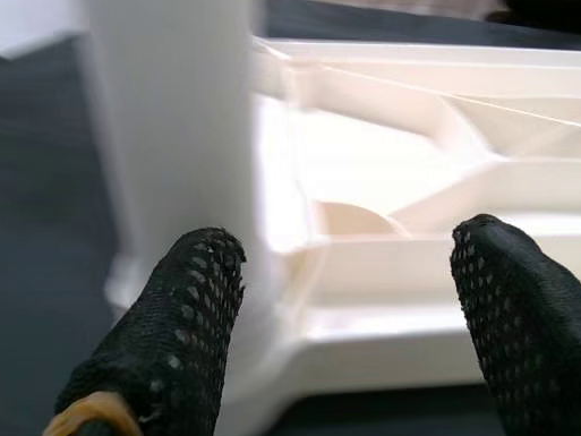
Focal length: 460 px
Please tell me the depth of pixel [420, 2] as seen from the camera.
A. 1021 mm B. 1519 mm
A. 1021 mm
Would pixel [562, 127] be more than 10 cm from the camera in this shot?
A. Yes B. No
A. Yes
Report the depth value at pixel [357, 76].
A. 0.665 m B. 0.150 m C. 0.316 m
C. 0.316 m
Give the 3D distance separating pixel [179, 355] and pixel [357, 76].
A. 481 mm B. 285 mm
B. 285 mm
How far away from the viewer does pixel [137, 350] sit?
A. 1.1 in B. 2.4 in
B. 2.4 in
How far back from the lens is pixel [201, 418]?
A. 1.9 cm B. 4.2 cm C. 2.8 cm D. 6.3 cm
D. 6.3 cm
